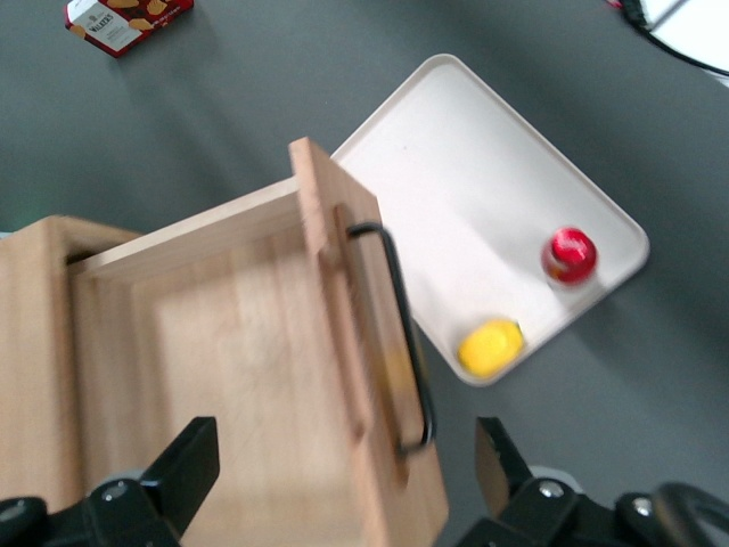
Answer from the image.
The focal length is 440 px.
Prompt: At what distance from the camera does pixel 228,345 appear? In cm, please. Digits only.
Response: 40

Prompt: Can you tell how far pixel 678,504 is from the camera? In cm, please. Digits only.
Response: 9

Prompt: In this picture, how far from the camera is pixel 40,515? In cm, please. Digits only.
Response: 9

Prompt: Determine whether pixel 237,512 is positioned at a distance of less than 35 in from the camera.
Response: yes

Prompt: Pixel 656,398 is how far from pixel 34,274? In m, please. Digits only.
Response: 0.62

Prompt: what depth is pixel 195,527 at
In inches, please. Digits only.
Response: 15

